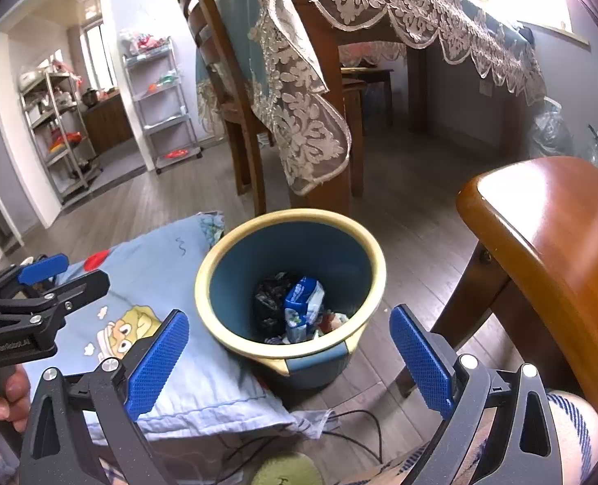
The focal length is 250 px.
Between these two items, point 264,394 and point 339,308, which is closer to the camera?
point 264,394

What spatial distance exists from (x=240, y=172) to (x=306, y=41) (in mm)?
834

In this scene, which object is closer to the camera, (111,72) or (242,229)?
(242,229)

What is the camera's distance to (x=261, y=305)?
0.463 metres

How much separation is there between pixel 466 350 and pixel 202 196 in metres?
1.155

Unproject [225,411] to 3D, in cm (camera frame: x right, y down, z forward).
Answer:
(-8.0, 18.7, 22.4)

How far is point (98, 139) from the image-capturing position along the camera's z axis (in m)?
2.479

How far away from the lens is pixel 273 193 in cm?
102.6

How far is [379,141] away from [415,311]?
43.89 inches

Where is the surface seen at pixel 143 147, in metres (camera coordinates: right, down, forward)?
(-1.112, -0.680, 1.462)

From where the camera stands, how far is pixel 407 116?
1.521m

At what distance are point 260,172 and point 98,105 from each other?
11.428ft

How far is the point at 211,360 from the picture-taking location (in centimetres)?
26.7

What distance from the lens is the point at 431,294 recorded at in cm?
56.3

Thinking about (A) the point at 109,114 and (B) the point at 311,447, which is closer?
(B) the point at 311,447

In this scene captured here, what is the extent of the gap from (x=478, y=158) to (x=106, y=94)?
4.544m

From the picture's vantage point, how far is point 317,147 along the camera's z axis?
362mm

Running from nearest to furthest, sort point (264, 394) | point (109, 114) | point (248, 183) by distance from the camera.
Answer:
point (264, 394), point (248, 183), point (109, 114)

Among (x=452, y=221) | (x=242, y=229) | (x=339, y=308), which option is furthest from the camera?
(x=452, y=221)

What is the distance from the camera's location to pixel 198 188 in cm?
118.0

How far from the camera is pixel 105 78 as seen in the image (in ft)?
7.959

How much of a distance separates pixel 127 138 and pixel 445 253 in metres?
3.854

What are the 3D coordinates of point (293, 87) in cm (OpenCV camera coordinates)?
(-0.6, -22.0, 30.7)
